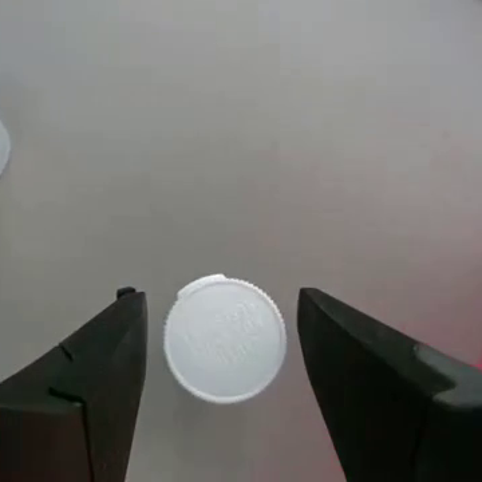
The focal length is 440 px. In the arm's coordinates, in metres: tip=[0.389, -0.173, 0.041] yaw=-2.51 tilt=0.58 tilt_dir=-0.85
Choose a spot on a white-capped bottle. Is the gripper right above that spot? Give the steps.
White-capped bottle: at (225, 339)
Where the gripper would land: (235, 316)
Offset right in the picture ≈ -0.002 m
Offset up in the picture ≈ -0.006 m
Picture right, in the arm's axes = (cos(yaw), sin(yaw)) = (cos(-2.51), sin(-2.51)) = (-0.807, -0.590)
Picture up, in the arm's axes = (-sin(yaw), cos(yaw)) = (0.590, -0.807)
Move = offset right * picture right + offset up * picture up = -0.002 * (-0.807, -0.590) + (-0.006) * (0.590, -0.807) = (-0.002, 0.006) m
Goal = tip + move = (0.389, -0.173) + (-0.002, 0.006) = (0.387, -0.167) m
Distance to move = sqrt((-0.002)^2 + 0.006^2) = 0.006 m
Lined up (within 0.02 m)? 0.006 < 0.02, so yes
